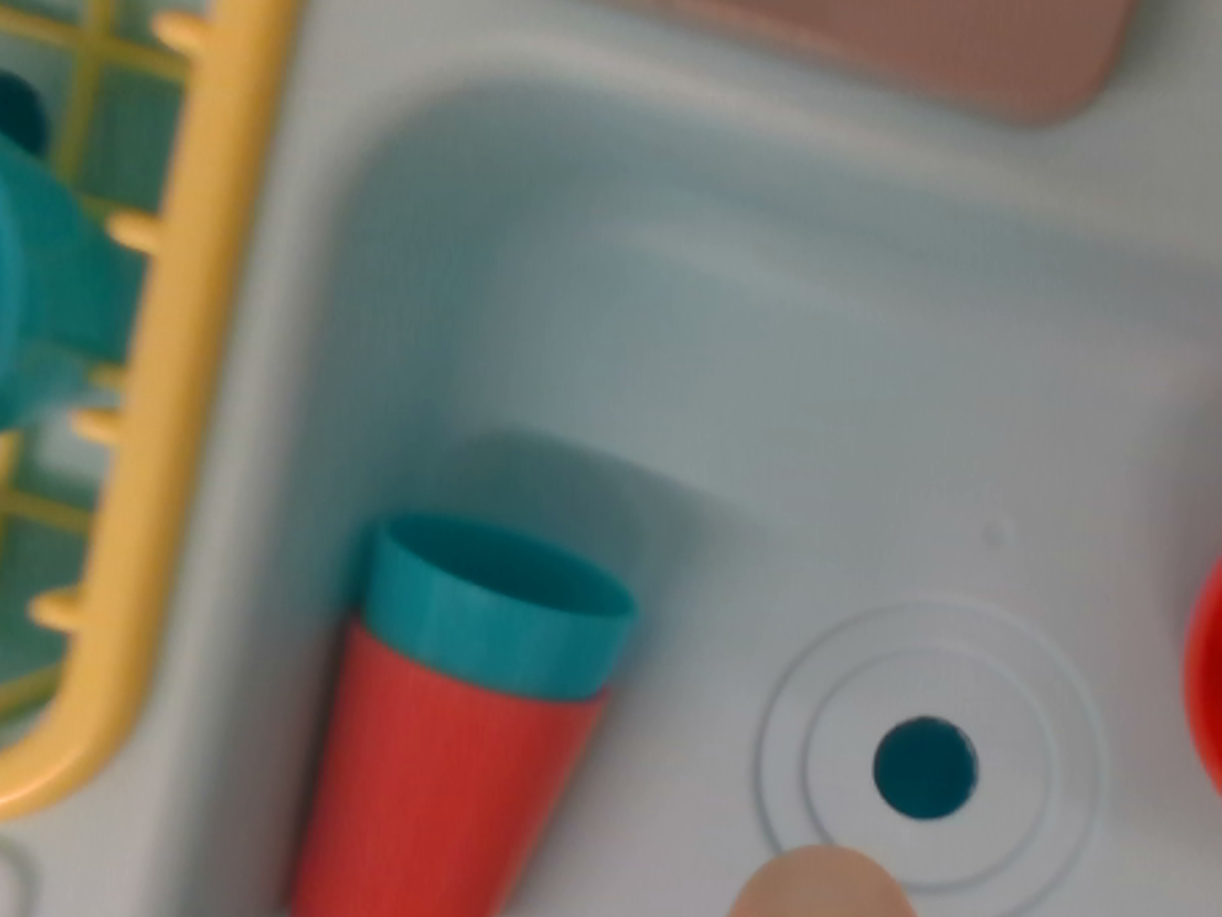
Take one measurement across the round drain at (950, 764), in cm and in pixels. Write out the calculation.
True size ≈ 5.8 cm
Opposite edges: (787, 674), (1082, 837)
Apparent size = √((1082 − 787)² + (837 − 674)²) = 337 px
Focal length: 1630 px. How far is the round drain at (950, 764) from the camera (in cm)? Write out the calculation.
Distance from the camera = focal length × true size / apparent size = 1630 × 5.8 / 337 = 28.1 cm
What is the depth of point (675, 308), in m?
0.269
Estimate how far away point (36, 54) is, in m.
0.268
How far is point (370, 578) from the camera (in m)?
0.249
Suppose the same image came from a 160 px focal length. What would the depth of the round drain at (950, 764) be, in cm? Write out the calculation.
Distance from the camera = focal length × true size / apparent size = 160 × 5.8 / 337 = 2.8 cm
